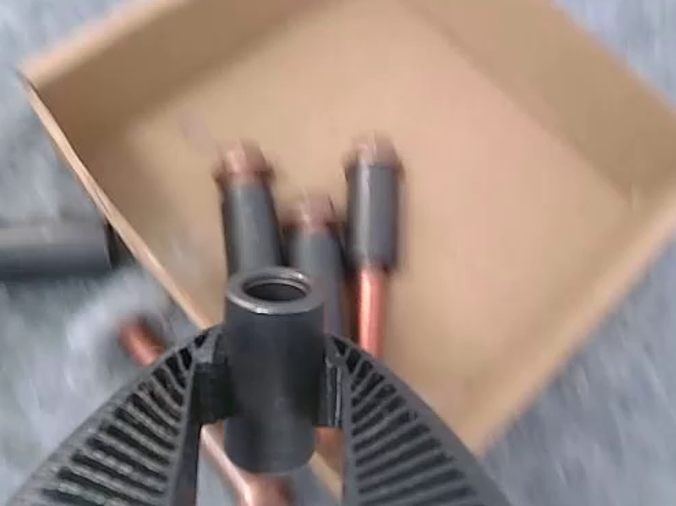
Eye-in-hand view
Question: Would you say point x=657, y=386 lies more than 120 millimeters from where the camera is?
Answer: Yes.

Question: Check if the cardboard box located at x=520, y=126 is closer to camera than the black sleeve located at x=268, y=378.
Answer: No.

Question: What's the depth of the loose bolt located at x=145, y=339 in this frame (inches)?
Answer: The camera sees the loose bolt located at x=145, y=339 at a depth of 7.4 inches.

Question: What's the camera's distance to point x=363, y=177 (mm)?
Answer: From the viewpoint of this photo, point x=363, y=177 is 204 millimeters away.

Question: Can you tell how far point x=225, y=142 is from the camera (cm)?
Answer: The distance between the lens and point x=225, y=142 is 22.6 centimeters.

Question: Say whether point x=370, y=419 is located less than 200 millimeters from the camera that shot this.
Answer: Yes.

